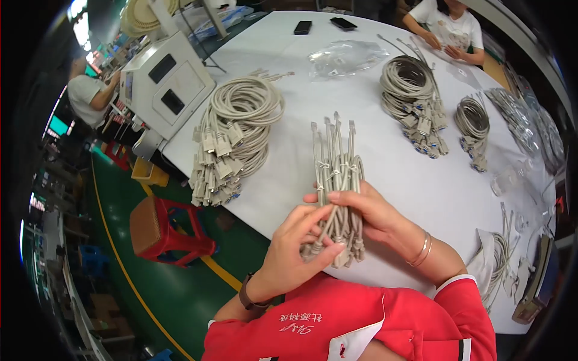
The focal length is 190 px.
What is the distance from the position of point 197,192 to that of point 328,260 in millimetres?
351

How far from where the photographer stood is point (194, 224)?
1013 mm

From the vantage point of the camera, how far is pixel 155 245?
0.723 m

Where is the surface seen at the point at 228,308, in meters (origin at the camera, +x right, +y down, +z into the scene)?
(-0.120, 0.229, 0.253)

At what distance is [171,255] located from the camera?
97.9cm

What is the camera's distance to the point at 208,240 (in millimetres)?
1059

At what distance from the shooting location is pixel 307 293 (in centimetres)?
23.8

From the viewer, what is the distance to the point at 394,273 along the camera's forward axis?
32.6cm

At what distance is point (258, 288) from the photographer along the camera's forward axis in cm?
21.6

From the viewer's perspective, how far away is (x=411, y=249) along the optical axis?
23.3cm

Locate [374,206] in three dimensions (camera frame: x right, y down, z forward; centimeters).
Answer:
(10.4, 3.6, 22.7)

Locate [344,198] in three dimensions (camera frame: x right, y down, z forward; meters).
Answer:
(0.062, 0.025, 0.233)

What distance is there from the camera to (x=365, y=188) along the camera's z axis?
0.842 feet
